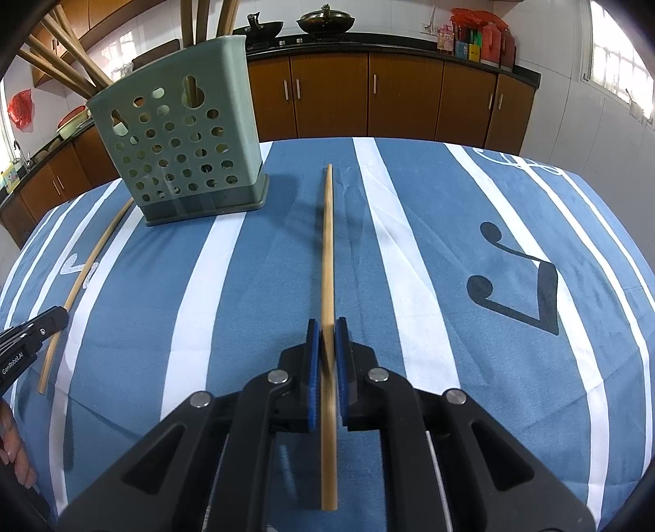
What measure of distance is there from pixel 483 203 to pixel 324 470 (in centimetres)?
24.9

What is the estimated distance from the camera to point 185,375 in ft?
0.373

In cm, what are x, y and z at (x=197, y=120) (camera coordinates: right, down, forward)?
(-9.0, -10.1, 13.6)

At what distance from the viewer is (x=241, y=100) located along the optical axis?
14.1cm

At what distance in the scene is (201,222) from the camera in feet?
0.652

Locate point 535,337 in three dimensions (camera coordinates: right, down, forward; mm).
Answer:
(134, 45, 115)

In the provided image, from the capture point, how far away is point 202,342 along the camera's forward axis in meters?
0.127

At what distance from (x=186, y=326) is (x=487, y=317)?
0.184 meters

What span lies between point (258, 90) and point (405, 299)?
1275 mm

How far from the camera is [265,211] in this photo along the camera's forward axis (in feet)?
0.659

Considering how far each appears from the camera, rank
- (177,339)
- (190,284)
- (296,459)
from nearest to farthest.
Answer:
1. (296,459)
2. (177,339)
3. (190,284)

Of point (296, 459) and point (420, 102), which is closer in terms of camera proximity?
point (296, 459)

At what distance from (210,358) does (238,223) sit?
113 millimetres

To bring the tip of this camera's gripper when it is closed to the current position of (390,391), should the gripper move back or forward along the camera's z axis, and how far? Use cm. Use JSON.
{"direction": "back", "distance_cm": 5.9}

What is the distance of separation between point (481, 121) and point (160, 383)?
1.735 m

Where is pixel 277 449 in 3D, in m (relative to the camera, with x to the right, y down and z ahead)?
(-0.022, 0.084, 0.092)

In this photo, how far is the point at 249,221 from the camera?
194 mm

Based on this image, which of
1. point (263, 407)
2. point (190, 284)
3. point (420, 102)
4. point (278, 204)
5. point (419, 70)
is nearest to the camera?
point (263, 407)

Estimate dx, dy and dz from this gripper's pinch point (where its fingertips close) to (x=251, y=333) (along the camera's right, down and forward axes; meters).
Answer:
(-0.042, 0.000, 0.002)

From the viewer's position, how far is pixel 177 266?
0.545 ft

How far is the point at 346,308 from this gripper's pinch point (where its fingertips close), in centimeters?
2.0

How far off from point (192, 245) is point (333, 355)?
0.461ft

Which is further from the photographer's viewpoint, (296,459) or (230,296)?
(230,296)

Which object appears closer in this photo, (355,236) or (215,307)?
(215,307)

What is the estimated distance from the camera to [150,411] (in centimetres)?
9.8

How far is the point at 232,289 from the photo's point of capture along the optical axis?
15.1cm

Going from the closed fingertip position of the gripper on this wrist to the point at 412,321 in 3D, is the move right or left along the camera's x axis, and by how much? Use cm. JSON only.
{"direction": "right", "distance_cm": 4.7}
